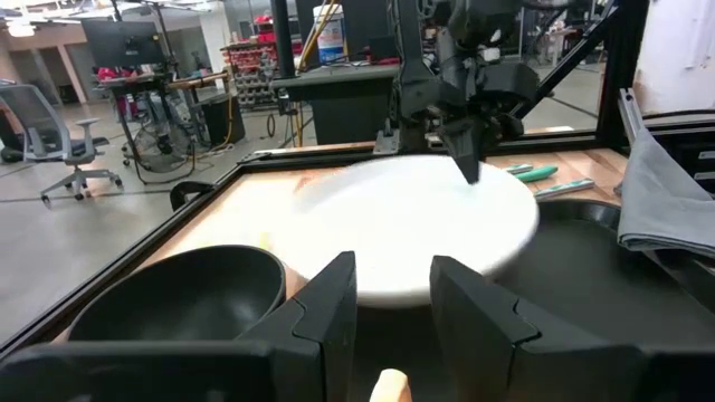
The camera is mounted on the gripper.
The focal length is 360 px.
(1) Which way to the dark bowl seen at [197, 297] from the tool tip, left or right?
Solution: left
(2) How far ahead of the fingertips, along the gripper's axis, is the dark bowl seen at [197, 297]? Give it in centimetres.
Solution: 16.1
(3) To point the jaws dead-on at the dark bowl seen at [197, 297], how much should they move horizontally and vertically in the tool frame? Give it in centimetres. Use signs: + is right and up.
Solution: -14.8, -12.2
